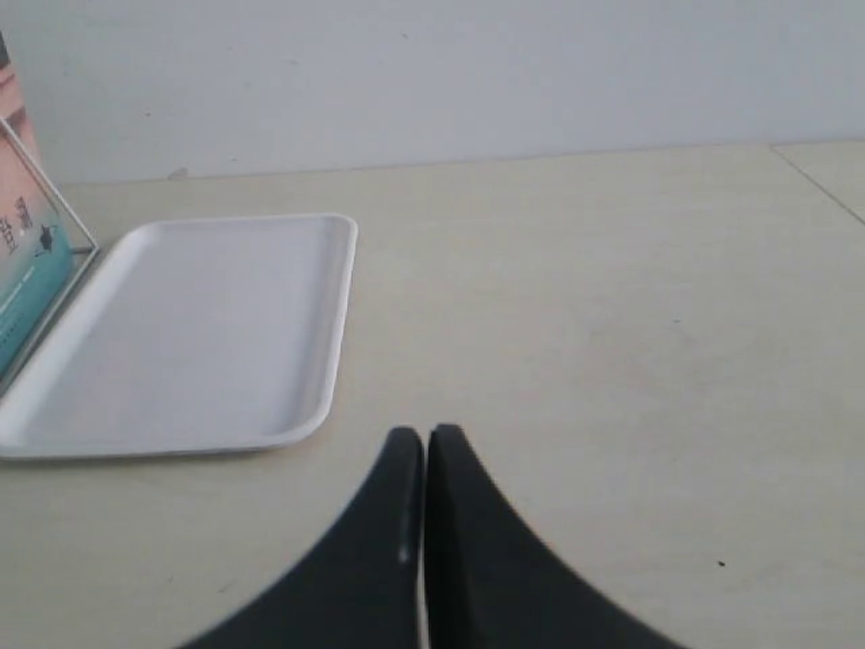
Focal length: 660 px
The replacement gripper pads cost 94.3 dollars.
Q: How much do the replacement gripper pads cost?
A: They cost 94.3 dollars.
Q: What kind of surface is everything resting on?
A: Things are resting on a flat, light beige surface that looks like a tabletop.
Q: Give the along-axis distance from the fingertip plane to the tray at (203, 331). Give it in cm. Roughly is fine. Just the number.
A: 31
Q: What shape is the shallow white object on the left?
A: It is a rectangle with rounded corners.
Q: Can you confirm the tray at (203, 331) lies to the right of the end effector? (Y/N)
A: N
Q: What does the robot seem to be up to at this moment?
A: Not clear; the gripper holds nothing
